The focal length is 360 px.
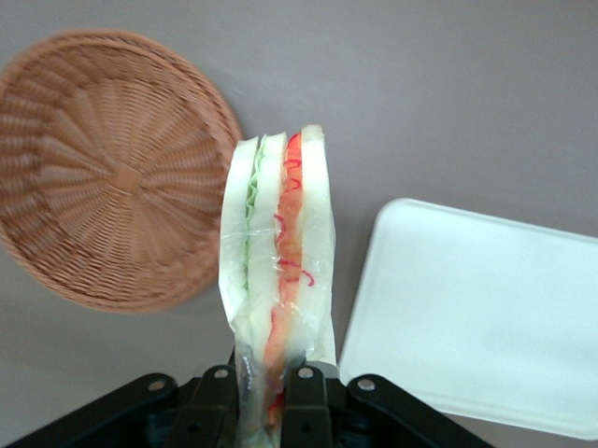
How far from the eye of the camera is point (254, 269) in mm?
142

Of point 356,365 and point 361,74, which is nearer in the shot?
point 361,74

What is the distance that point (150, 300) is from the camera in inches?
15.83

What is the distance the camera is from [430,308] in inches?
17.85

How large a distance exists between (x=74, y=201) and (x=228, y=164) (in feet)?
0.624

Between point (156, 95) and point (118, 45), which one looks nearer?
point (118, 45)

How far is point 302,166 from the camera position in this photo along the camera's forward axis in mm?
168

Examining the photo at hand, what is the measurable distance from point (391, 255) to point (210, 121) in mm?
258

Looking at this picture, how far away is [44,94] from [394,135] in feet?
1.250

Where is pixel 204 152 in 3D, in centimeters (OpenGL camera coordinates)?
(-10.9, 8.6, -40.5)

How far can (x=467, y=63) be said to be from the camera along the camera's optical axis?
1.290ft

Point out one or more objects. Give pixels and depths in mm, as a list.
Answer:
- sandwich (279,266): 141 mm
- basket (103,168): 411 mm
- tray (476,317): 455 mm

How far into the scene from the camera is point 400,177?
420 millimetres

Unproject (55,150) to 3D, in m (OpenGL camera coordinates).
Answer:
(-0.280, 0.089, -0.409)

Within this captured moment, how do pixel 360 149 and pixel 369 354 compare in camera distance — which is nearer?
pixel 360 149

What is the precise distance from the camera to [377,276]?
0.446 meters

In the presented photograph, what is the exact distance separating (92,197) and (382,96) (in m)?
0.352

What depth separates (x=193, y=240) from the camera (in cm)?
42.6
